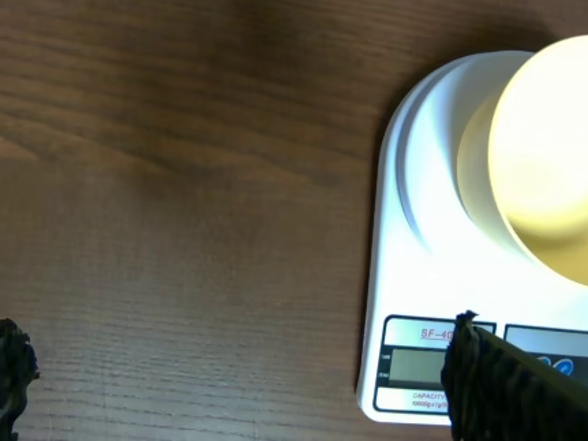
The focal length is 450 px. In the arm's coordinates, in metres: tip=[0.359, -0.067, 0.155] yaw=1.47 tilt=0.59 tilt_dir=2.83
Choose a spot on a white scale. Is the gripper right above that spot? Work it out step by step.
White scale: at (445, 272)
Where the gripper would land: (200, 287)
Offset right in the picture: about 0.136 m
Offset up in the picture: about 0.010 m
Picture right, in the arm's axes = (cos(yaw), sin(yaw)) = (cos(1.47), sin(1.47)) = (0.101, 0.995)
Picture up, in the arm's axes = (-sin(yaw), cos(yaw)) = (-0.995, 0.101)
Move = offset right * picture right + offset up * picture up = 0.136 * (0.101, 0.995) + 0.010 * (-0.995, 0.101) = (0.004, 0.136) m
Target = tip + move = (0.359, -0.067) + (0.004, 0.136) = (0.363, 0.069) m
Length of the move = sqrt(0.004^2 + 0.136^2) = 0.136 m
Lined up (within 0.02 m)? 0.136 >= 0.02, so no
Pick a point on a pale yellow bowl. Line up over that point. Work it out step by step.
Pale yellow bowl: at (566, 163)
Where the gripper would land: (200, 287)
Offset right in the picture: about 0.198 m
Offset up in the picture: about 0.069 m
Picture right, in the arm's axes = (cos(yaw), sin(yaw)) = (cos(1.47), sin(1.47)) = (0.101, 0.995)
Picture up, in the arm's axes = (-sin(yaw), cos(yaw)) = (-0.995, 0.101)
Move = offset right * picture right + offset up * picture up = 0.198 * (0.101, 0.995) + 0.069 * (-0.995, 0.101) = (-0.049, 0.204) m
Target = tip + move = (0.359, -0.067) + (-0.049, 0.204) = (0.310, 0.137) m
Length of the move = sqrt((-0.049)^2 + 0.204^2) = 0.210 m
Already lined up (within 0.02 m)? 0.210 >= 0.02, so no
